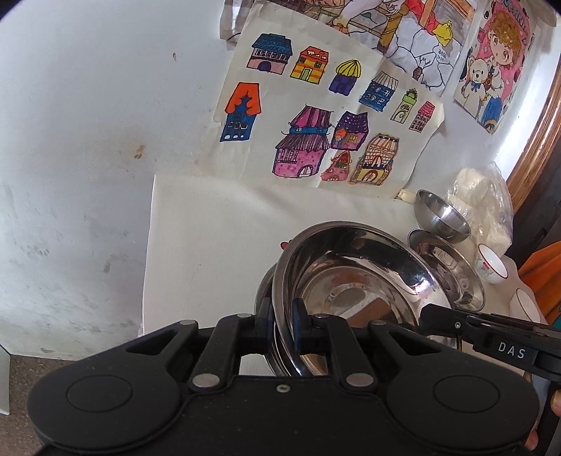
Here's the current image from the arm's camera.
In camera coordinates, the spot at (131, 222) has a depth of 337 millimeters.
The spot at (328, 117) lies at roughly 327 millimeters from the camera.
The spot at (168, 223) lies at a distance from the spot at (237, 69) of about 186 millimeters.
distance from the spot at (328, 117) to the spot at (183, 270) is roughly 269 millimeters
Of the spot at (150, 342) and the spot at (168, 223), the one in front from the camera's view is the spot at (150, 342).
As far as I can tell, the spot at (183, 270) is 217 millimeters from the camera.
The range from the camera to the spot at (237, 69) is 244 millimeters.
As far as I can tell, the spot at (259, 79) is 261 millimeters from the camera.
